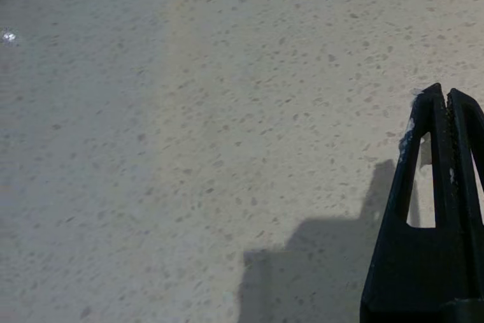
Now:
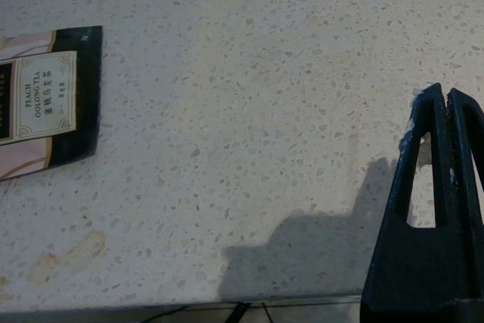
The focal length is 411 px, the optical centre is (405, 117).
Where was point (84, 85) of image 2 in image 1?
out of view
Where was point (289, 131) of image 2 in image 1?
[192, 265]
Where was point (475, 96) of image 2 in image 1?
hidden
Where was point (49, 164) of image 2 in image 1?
out of view
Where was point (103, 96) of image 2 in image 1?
out of view
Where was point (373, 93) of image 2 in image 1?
[283, 205]
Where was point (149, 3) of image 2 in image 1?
[26, 129]
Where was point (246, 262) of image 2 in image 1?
out of view
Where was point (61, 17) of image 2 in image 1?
out of view
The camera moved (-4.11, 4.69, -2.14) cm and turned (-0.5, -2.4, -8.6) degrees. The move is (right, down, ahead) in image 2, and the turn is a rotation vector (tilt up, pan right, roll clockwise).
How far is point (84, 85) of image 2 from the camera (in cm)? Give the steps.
Match in image 1: out of view, so can't triangulate
Depth by eye ≈ 23.4 cm
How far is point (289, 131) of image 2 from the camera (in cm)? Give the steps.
Match in image 1: (192, 265)
Lens distortion: small
With the camera's turn undone = (192, 265) rotated by (0.5, 2.4, 8.6) degrees = (195, 226)
Parallax in y = 226 − 131 = 95 px
Pixels from centre = 226 − 117 = 109 px
Depth = (focal length × move down − pixels from centre × move ahead) ÷ parallax = (411 × 4.69 − 109 × (-2.14)) ÷ 95 = (1927.59 − (-233.26)) ÷ 95 = 2160.85 ÷ 95 = 22.7 cm
